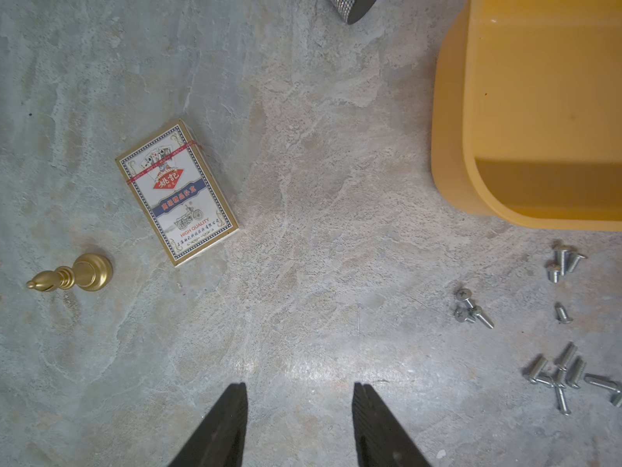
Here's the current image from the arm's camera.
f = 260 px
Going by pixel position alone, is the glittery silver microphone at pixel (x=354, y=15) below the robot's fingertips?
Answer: no
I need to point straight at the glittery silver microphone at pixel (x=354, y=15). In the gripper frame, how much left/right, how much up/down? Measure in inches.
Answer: 1.5in right, then 5.5in up
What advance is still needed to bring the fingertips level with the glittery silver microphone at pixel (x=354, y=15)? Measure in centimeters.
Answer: 17.5cm
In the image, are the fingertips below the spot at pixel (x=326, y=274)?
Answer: yes
